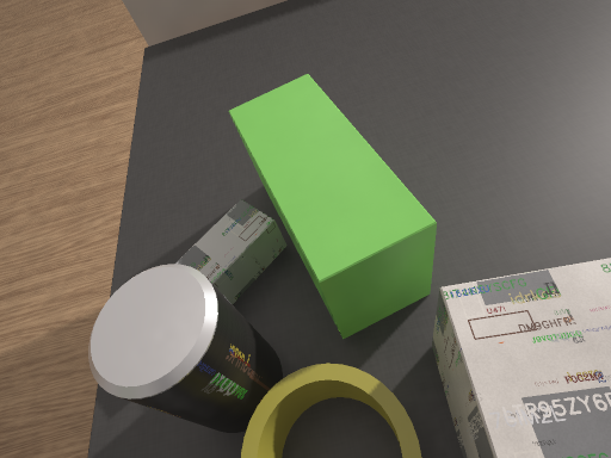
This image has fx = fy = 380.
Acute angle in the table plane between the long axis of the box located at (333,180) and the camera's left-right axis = 66 deg
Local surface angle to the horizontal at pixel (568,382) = 0 deg
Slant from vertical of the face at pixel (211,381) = 0 deg
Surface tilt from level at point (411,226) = 1 deg
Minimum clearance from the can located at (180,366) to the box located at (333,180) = 2 inches
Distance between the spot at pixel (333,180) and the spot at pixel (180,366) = 5 inches
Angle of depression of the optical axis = 53 deg
